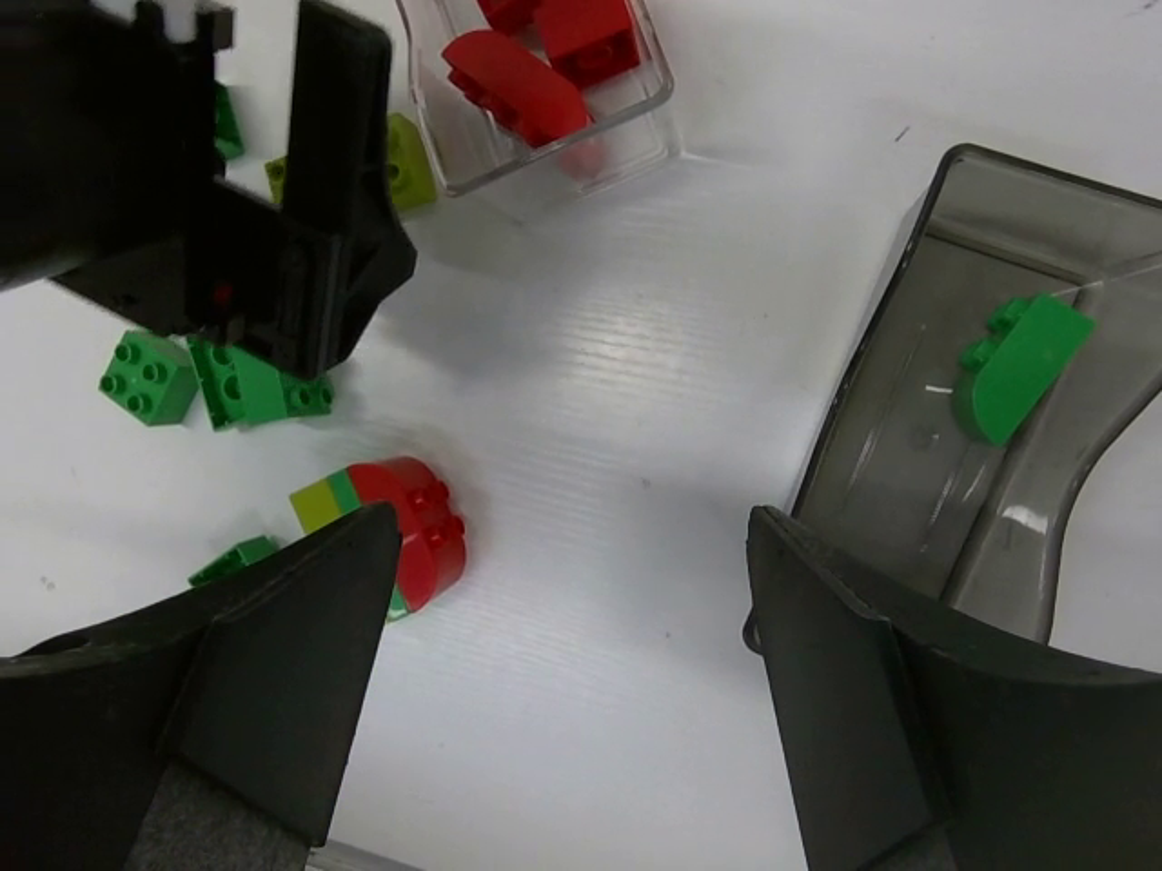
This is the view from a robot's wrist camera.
What length does the green lego near column 1010, row 367 have? Report lengths in cm. Digits only. 4.9
Which has the lower depth value, the green lego near column 1010, row 367 or the green brick near column 211, row 362? green lego
How wide is the green lego near column 1010, row 367 from the gripper's point of view? Report lengths in cm. Digits only. 2.5
